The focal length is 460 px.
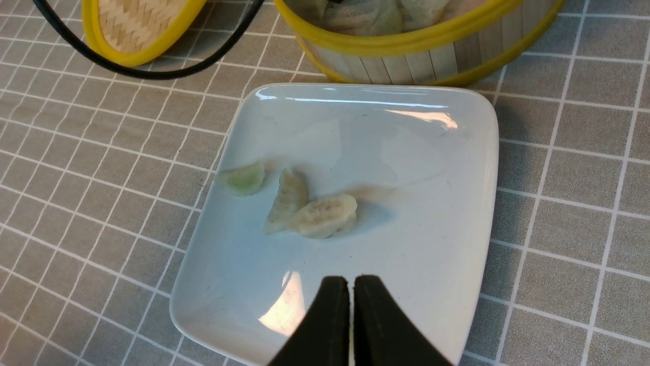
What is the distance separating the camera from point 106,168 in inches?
19.69

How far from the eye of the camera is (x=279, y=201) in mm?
383

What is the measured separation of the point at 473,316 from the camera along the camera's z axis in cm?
29.1

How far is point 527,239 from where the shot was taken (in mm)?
315

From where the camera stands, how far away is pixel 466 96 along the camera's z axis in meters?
0.343

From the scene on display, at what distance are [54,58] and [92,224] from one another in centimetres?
28.9

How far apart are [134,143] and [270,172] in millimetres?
181

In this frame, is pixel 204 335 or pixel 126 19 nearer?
pixel 204 335

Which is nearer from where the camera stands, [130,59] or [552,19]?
[552,19]

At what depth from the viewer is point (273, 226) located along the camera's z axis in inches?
15.28

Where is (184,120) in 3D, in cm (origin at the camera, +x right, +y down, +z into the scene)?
(-15.7, -7.4, 48.2)

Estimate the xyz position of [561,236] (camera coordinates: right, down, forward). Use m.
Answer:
(0.151, 0.030, 0.308)

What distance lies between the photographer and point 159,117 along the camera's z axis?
497 mm

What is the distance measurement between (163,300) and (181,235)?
6.0 centimetres

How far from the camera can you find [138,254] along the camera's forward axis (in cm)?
43.4

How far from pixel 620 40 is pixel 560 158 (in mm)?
104

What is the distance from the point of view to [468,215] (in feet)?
1.077

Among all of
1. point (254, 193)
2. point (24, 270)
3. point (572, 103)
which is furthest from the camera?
point (24, 270)

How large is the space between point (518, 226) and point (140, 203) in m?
0.351

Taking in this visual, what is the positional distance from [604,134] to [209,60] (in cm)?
37.5

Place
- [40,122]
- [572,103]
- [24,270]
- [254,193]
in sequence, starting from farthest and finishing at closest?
[40,122] > [24,270] > [254,193] > [572,103]

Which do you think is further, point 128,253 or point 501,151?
point 128,253

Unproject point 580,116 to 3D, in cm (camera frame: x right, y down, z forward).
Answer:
(17.6, -5.4, 33.3)
